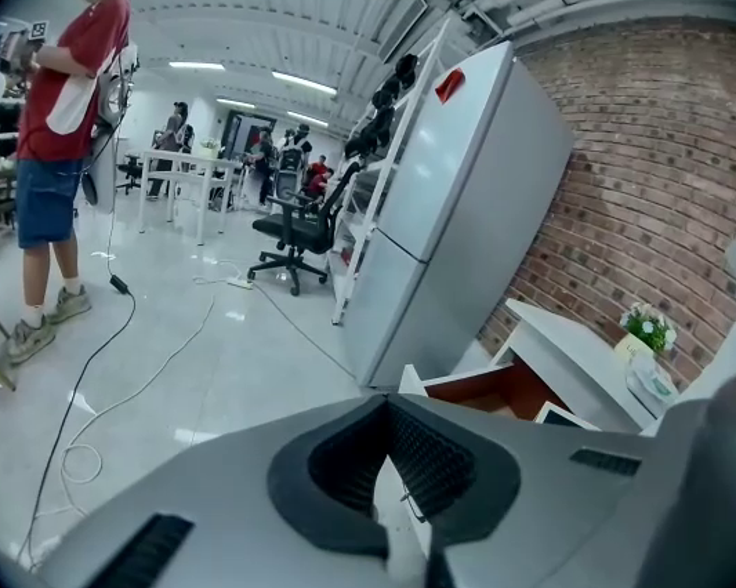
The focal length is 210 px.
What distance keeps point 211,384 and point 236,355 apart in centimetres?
18.4

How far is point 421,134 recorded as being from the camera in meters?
0.773

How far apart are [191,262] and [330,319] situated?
1.132 m

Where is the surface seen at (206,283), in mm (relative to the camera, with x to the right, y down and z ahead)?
(-1039, -70, 1169)

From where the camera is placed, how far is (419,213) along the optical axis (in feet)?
2.311

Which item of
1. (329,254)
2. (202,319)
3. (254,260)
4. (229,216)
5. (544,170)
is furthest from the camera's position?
(229,216)

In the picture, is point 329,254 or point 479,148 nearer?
point 479,148

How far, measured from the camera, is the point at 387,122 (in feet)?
3.339

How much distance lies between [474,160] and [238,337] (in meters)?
1.215

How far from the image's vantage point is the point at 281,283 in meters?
1.513

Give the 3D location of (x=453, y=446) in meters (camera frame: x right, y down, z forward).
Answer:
(0.028, 0.050, 0.056)

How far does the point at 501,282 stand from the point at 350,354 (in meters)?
0.834

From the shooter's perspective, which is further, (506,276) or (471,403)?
(506,276)

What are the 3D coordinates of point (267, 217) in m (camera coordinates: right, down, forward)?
(-0.714, -0.541, 1.362)

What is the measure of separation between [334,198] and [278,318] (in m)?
0.862

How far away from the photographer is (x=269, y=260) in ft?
5.708

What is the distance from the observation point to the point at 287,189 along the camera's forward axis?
2.597 meters

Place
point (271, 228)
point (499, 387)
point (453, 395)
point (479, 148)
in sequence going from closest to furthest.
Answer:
point (453, 395) < point (499, 387) < point (479, 148) < point (271, 228)

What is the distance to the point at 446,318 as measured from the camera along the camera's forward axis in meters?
0.843

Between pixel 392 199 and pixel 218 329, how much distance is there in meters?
1.054

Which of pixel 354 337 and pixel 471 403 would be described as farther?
pixel 354 337

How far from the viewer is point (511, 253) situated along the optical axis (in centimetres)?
76.5

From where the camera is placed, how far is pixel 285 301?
1338 mm
